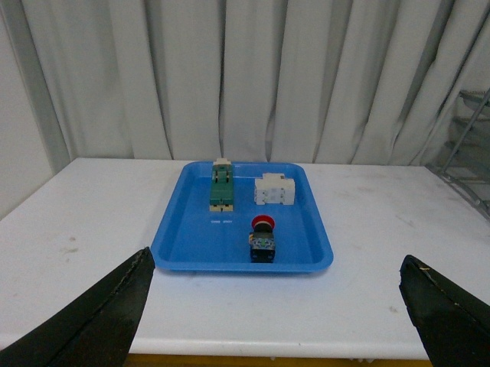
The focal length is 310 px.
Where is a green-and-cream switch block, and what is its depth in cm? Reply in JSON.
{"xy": [223, 186], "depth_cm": 58.3}
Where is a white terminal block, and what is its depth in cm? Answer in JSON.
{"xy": [275, 190], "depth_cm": 57.0}
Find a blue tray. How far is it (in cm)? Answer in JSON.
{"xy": [184, 245], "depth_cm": 48.4}
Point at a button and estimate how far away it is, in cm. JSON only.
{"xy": [262, 239], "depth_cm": 44.8}
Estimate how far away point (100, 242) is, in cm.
48.6
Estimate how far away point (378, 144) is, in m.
0.702
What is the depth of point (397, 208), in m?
0.587
